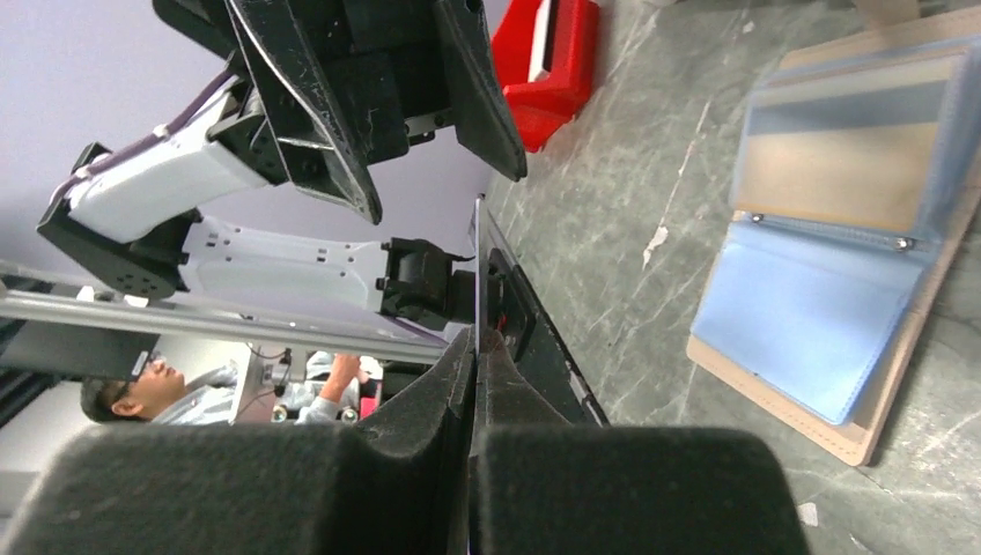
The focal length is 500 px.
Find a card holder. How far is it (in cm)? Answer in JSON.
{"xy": [805, 301], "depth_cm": 20.1}
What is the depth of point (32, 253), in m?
0.732
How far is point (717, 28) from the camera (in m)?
0.300
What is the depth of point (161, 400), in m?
1.524
